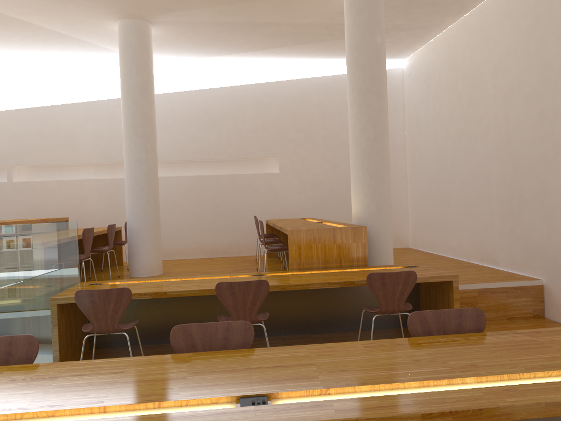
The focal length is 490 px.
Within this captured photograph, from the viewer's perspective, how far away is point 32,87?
794 centimetres

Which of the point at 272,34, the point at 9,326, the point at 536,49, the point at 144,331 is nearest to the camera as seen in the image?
the point at 9,326

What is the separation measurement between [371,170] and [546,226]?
1.77 m

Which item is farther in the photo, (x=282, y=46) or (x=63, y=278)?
(x=282, y=46)

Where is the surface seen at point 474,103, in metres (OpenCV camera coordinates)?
(2.41, -1.33, 6.05)

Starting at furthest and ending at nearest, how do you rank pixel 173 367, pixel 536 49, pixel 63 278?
1. pixel 536 49
2. pixel 63 278
3. pixel 173 367

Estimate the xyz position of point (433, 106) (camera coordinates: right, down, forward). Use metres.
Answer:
(2.28, -1.56, 7.24)

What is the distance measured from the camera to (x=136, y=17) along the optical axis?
6076 mm

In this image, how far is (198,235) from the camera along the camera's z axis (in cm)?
812

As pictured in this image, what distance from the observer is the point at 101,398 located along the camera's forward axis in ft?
5.40

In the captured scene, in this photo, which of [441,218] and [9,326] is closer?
[9,326]

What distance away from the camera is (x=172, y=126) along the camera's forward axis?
805 centimetres

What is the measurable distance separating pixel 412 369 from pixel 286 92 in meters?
6.94

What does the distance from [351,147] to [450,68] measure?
8.09ft

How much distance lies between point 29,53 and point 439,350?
753 centimetres

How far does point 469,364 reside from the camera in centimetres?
184

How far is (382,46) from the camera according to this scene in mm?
5130

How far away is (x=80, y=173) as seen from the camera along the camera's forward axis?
8130mm

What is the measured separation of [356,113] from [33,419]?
428 centimetres

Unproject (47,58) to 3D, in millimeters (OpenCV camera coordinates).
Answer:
(-3623, -2363, 7552)

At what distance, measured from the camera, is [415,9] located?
593cm

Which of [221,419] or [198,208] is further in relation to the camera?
[198,208]

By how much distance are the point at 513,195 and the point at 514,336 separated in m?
3.53
